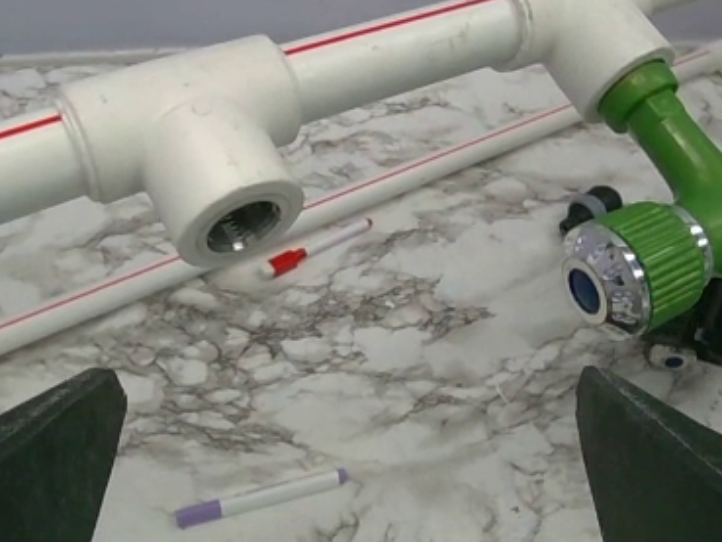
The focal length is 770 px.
Horizontal alignment with the white fitting at (584, 4) requires moving which way, left or right? Answer: right
Give the along-axis distance from the fingertip plane to the white fitting at (584, 4). Answer: 161 millimetres
